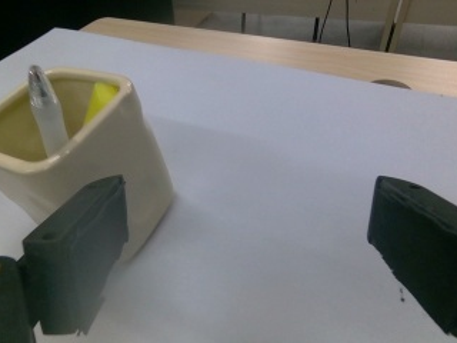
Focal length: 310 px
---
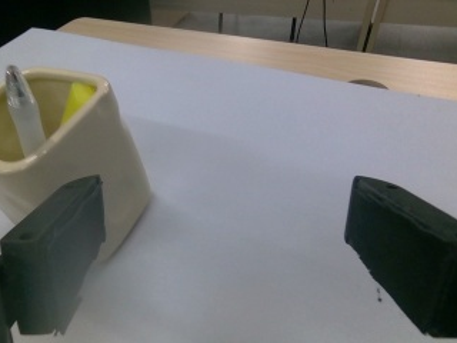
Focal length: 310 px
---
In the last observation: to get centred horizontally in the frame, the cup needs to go right.
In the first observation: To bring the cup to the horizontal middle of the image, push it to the right.
